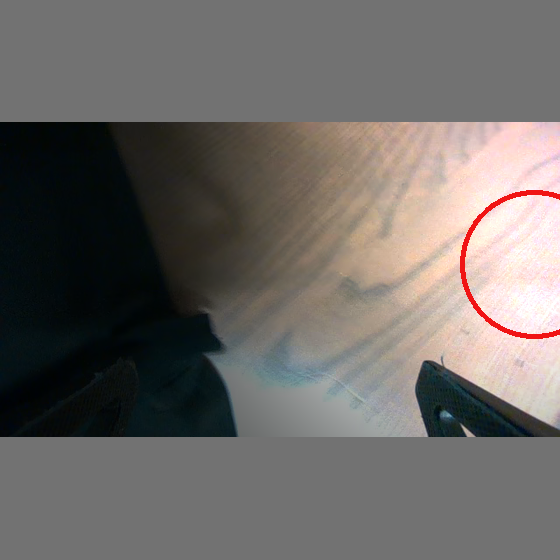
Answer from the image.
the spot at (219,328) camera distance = 171 mm
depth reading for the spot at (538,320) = 273 mm
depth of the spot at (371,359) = 208 mm
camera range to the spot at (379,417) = 210 mm
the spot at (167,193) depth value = 162 mm
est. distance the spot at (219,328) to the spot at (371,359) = 114 mm
